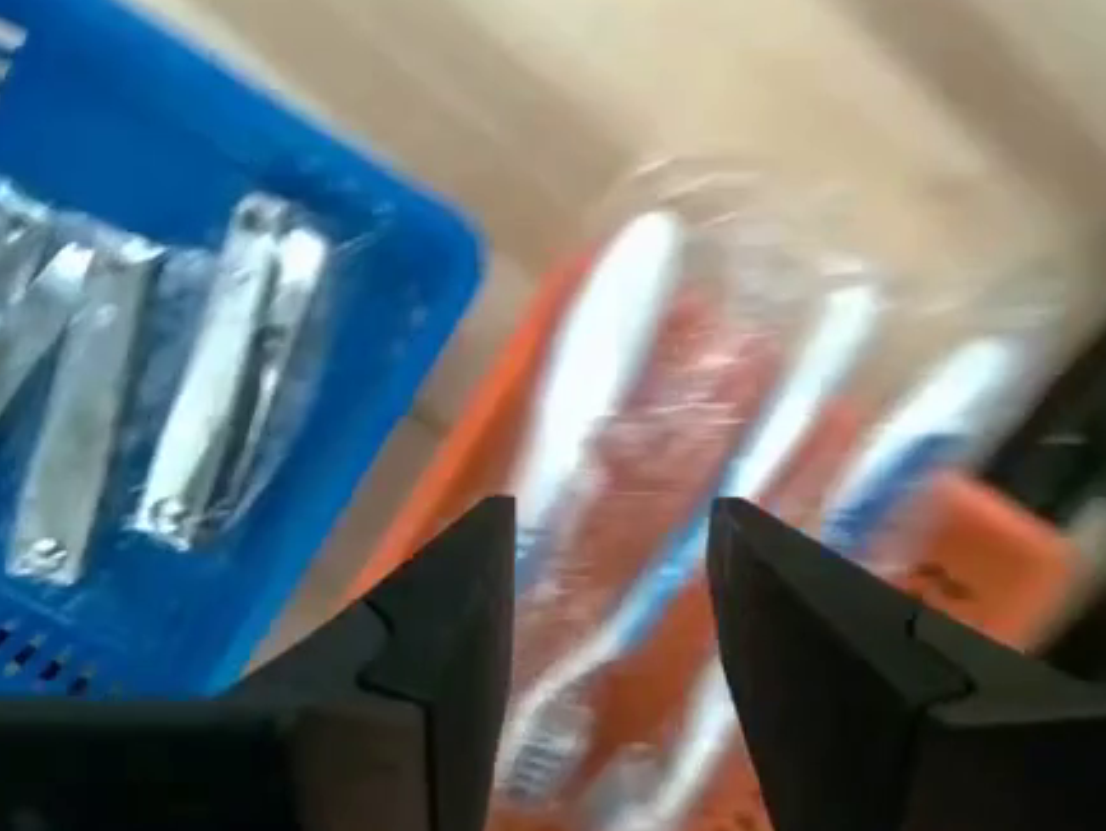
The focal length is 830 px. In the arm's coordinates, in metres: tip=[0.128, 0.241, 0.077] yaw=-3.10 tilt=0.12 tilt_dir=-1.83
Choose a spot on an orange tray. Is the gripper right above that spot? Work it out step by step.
Orange tray: pixel (459, 477)
Where the gripper would land: (587, 443)
Error right in the picture: about -0.022 m
Error up in the picture: about -0.005 m
Picture right, in the arm's axes = (cos(yaw), sin(yaw)) = (cos(-3.10), sin(-3.10)) = (-0.999, -0.042)
Picture up, in the arm's axes = (-sin(yaw), cos(yaw)) = (0.042, -0.999)
Move = error right * picture right + error up * picture up = -0.022 * (-0.999, -0.042) + (-0.005) * (0.042, -0.999) = (0.022, 0.006) m
Goal = tip + move = (0.128, 0.241) + (0.022, 0.006) = (0.150, 0.247) m
Distance to move = sqrt(0.022^2 + 0.006^2) = 0.023 m
Lined up (within 0.02 m)? 0.023 >= 0.02, so no
